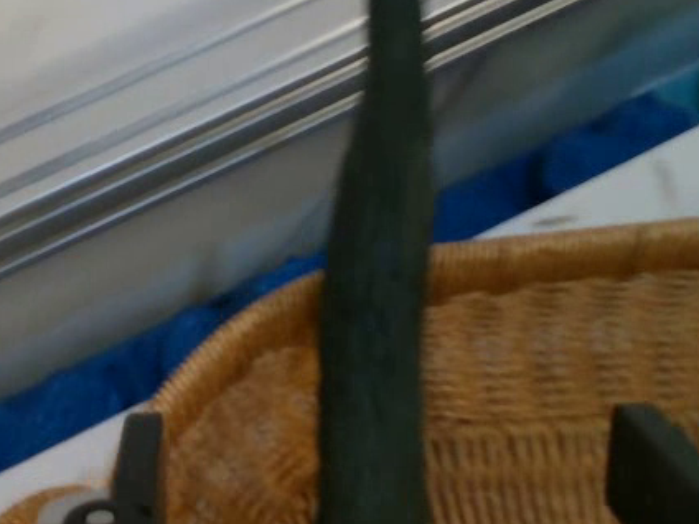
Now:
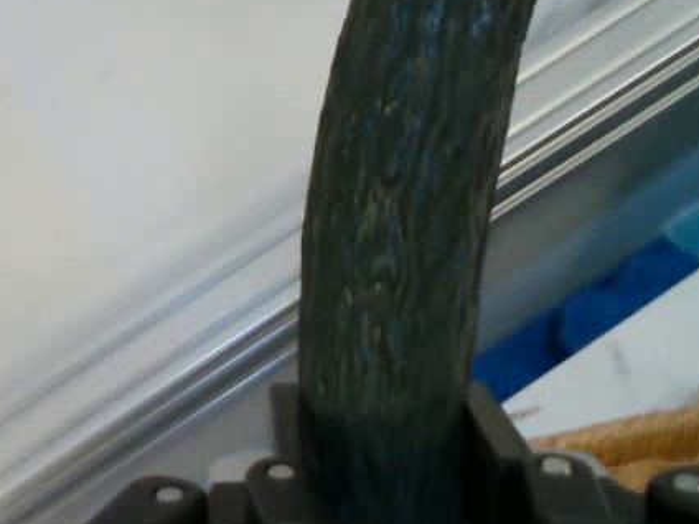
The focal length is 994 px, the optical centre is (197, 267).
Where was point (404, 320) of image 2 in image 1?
moved
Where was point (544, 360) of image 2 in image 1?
[525, 198]
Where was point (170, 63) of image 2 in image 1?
out of view
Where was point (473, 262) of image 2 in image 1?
moved
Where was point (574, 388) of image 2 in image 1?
[610, 202]
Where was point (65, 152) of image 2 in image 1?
out of view
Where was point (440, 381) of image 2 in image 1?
moved
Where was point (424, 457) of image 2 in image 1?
moved
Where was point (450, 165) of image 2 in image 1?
moved
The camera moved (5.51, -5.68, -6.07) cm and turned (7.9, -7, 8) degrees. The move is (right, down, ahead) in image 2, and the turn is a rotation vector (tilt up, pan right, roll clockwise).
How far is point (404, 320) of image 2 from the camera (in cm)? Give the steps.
Match in image 1: it moved, so can't triangulate
Estimated depth ≈ 15.4 cm
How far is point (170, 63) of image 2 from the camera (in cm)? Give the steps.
Match in image 1: out of view, so can't triangulate
Estimated depth ≈ 51.7 cm
